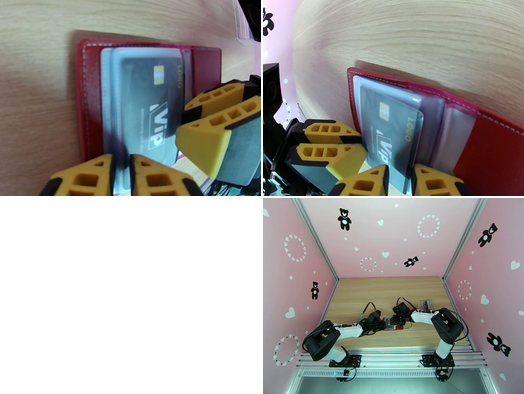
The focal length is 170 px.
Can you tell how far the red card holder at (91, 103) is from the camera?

The camera is 8.2 centimeters from the red card holder at (91, 103).

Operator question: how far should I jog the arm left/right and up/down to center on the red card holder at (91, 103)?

1.6 centimeters to the left and 3.5 centimeters up, roughly.

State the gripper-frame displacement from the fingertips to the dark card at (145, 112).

Shift 1.3 centimeters to the right, 2.2 centimeters up and 1.8 centimeters forward.

